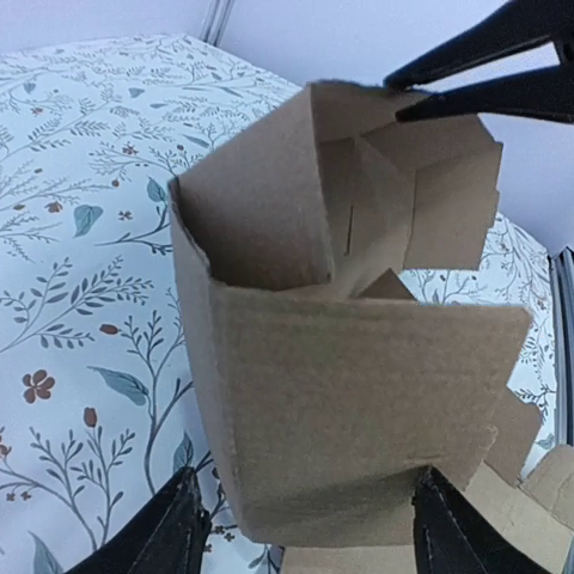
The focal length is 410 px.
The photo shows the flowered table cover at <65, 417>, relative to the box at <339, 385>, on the left.
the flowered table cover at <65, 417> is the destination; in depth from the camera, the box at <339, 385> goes farther
